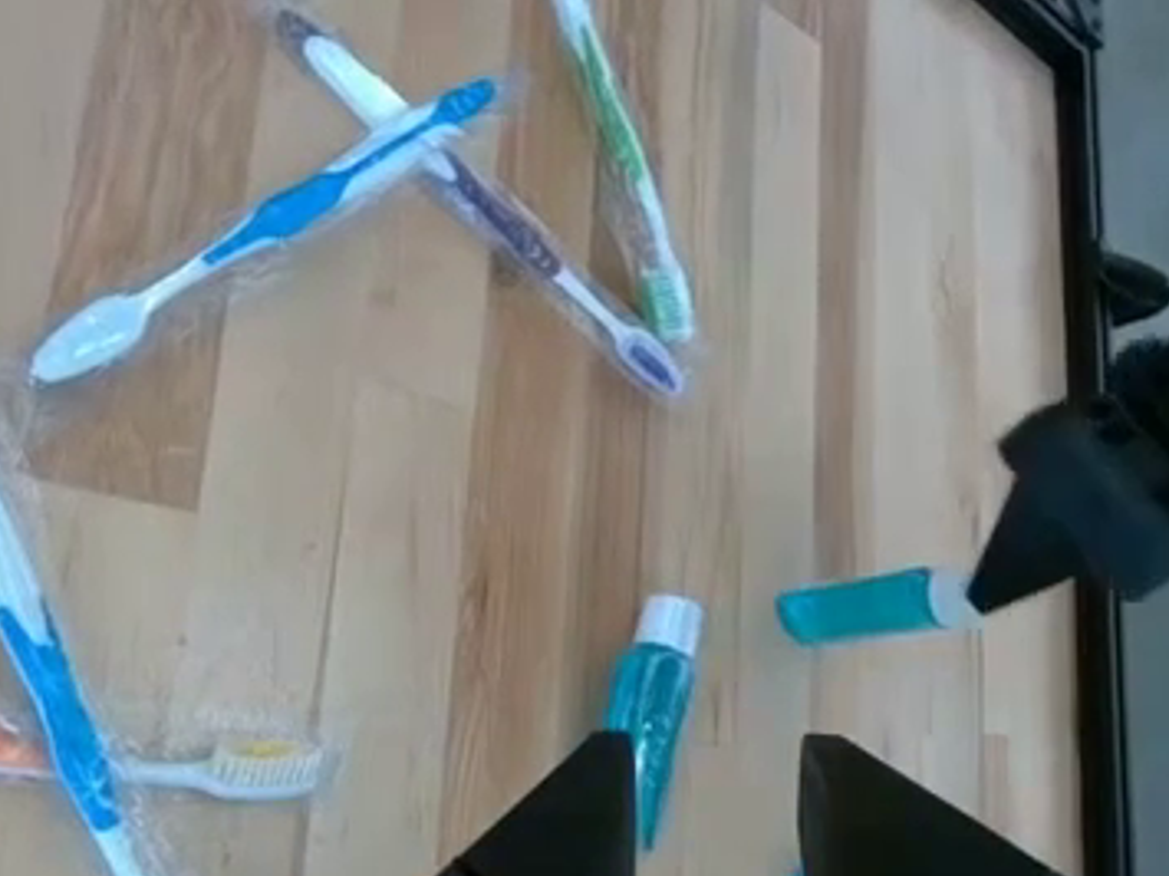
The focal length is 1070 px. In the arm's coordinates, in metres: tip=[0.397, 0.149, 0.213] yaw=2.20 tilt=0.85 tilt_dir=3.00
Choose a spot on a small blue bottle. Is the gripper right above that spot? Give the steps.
Small blue bottle: pixel (656, 673)
Where the gripper would land: (132, 804)
Offset right in the picture: about 0.170 m
Offset up in the picture: about 0.048 m
Picture right, in the arm's axes = (cos(yaw), sin(yaw)) = (cos(2.20), sin(2.20)) = (-0.589, 0.808)
Picture up, in the arm's axes = (-sin(yaw), cos(yaw)) = (-0.808, -0.589)
Move = offset right * picture right + offset up * picture up = 0.170 * (-0.589, 0.808) + 0.048 * (-0.808, -0.589) = (-0.139, 0.109) m
Target = tip + move = (0.397, 0.149) + (-0.139, 0.109) = (0.258, 0.258) m
Length of the move = sqrt((-0.139)^2 + 0.109^2) = 0.177 m
Lined up (within 0.02 m)? 0.177 >= 0.02, so no
